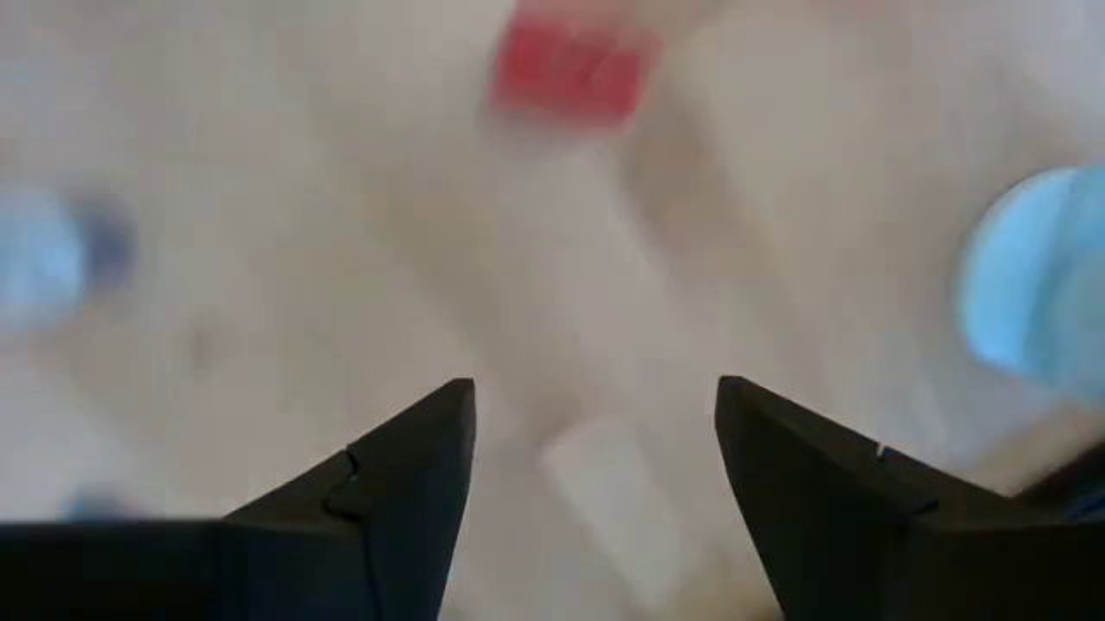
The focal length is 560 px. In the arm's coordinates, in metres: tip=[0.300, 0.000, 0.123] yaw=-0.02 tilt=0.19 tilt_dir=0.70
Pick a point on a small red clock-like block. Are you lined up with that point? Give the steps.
Small red clock-like block: at (574, 69)
Where the gripper would land: (528, 276)
Gap right in the picture ≈ 0.009 m
Gap up in the picture ≈ 0.074 m
Picture right, in the arm's axes = (cos(yaw), sin(yaw)) = (cos(-0.02), sin(-0.02)) = (1.000, -0.020)
Picture up, in the arm's axes = (-sin(yaw), cos(yaw)) = (0.020, 1.000)
Move = gap right * picture right + gap up * picture up = 0.009 * (1.000, -0.020) + 0.074 * (0.020, 1.000) = (0.010, 0.074) m
Goal = tip + move = (0.300, 0.000) + (0.010, 0.074) = (0.310, 0.074) m
Length of the move = sqrt(0.010^2 + 0.074^2) = 0.075 m
Lined up (within 0.02 m)? 0.075 >= 0.02, so no
